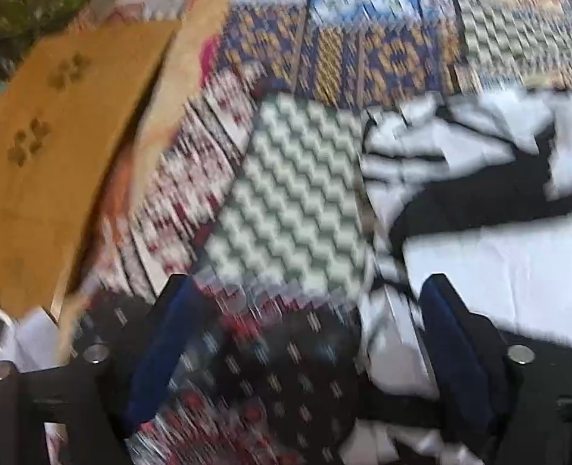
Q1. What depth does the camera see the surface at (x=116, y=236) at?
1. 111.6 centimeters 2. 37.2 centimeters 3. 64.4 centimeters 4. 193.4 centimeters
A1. 2

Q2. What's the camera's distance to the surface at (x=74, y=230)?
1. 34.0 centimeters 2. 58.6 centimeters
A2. 1

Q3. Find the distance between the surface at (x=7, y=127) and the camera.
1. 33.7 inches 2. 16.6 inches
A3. 2

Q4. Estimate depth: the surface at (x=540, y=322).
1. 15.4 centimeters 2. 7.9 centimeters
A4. 1

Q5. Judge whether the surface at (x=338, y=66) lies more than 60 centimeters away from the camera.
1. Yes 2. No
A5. 2

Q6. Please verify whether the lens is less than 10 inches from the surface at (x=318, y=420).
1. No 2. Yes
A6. 2

